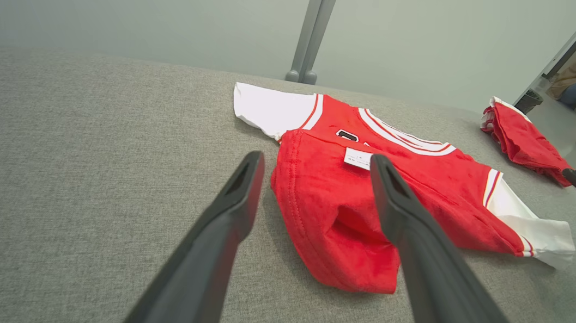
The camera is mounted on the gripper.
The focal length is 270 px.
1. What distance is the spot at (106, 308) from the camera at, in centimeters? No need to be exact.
17 cm.
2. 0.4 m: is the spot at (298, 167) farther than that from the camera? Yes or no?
No.
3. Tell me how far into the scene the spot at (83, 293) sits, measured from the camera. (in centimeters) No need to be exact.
17 cm.
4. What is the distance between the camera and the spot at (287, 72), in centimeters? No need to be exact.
73 cm.
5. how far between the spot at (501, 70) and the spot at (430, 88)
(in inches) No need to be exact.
11 in.
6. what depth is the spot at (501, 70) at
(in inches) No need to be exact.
34 in.
